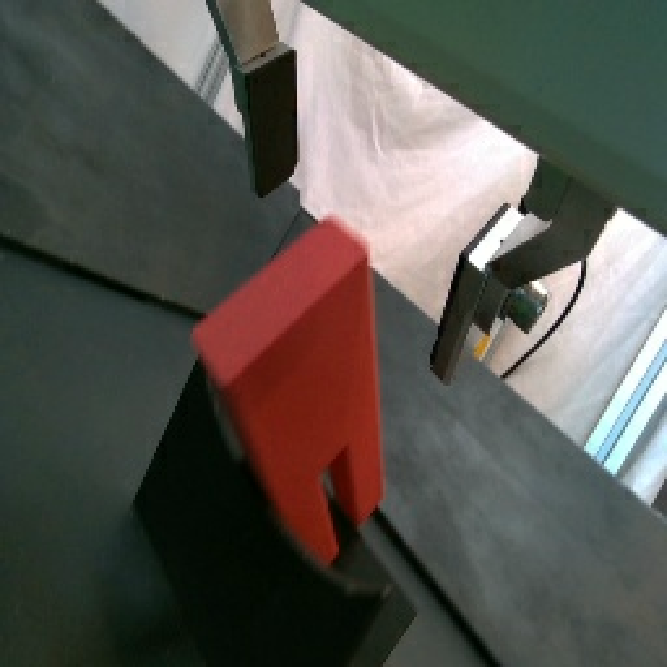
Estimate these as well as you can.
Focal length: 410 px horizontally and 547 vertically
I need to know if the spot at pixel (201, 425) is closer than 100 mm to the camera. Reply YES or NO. NO
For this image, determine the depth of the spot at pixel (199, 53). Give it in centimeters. 97.1 cm
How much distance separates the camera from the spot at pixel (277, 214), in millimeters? 600 mm
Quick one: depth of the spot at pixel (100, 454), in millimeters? 219 mm
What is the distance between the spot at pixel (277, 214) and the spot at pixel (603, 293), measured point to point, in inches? 17.4 in
